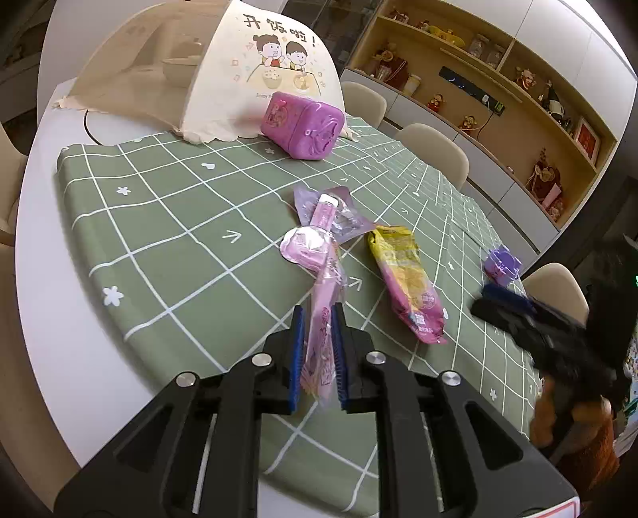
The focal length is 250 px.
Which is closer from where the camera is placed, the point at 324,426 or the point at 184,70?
the point at 324,426

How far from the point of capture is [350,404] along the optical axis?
0.064m

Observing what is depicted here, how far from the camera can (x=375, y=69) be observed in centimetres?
129.6

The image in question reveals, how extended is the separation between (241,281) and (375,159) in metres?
0.401

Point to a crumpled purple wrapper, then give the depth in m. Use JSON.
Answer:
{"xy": [347, 217], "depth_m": 0.252}

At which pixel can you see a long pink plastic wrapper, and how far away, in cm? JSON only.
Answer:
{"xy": [323, 305], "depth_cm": 12.9}

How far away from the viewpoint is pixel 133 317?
0.101 meters

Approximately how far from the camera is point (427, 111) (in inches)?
44.25

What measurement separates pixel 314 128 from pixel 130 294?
0.266m

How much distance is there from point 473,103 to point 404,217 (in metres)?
1.492

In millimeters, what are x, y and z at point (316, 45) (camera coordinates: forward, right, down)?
(359, 0, -419)

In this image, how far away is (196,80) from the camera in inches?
9.01

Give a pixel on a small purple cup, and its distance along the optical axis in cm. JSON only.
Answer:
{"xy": [503, 265], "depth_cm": 31.7}

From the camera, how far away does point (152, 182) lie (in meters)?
0.179

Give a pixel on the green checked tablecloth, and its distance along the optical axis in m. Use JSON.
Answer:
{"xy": [168, 239], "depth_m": 0.149}

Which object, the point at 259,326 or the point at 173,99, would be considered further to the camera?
the point at 173,99

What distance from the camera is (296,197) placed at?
23.7 cm

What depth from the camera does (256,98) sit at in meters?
0.309

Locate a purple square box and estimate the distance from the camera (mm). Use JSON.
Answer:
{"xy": [303, 126], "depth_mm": 267}

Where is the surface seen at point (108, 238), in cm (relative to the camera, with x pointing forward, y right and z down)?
(11.8, -13.8, -1.0)

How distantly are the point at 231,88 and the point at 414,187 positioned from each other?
38.4 centimetres

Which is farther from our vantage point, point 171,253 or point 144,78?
point 144,78

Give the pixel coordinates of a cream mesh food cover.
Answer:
[239,72]
